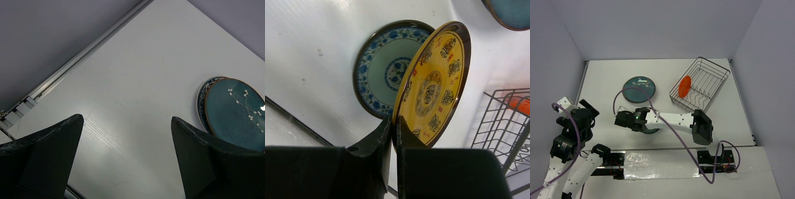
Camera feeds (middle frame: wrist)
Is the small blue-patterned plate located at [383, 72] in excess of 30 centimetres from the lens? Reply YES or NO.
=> NO
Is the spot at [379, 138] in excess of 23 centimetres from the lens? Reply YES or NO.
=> NO
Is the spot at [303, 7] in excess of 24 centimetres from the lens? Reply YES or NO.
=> NO
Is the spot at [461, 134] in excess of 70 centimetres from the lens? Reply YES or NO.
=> NO
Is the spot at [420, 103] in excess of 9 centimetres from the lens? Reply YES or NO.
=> YES
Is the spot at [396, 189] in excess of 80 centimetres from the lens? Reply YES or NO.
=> NO
